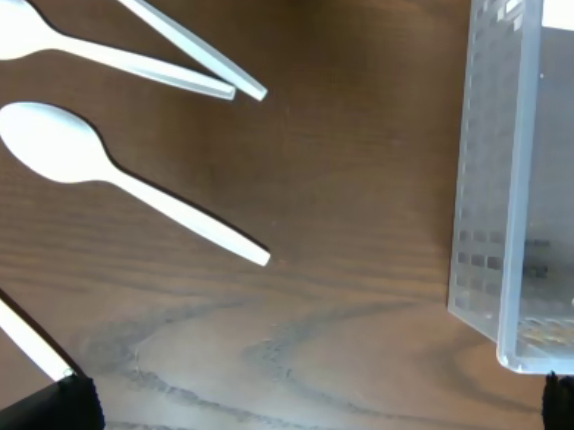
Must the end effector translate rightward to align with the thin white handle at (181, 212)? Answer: No.
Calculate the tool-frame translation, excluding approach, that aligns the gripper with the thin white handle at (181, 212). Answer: Left by 7.8 centimeters; down by 3.7 centimeters.
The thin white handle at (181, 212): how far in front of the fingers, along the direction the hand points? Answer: 18.2 centimeters.
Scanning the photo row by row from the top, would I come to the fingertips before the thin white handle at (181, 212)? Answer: No.
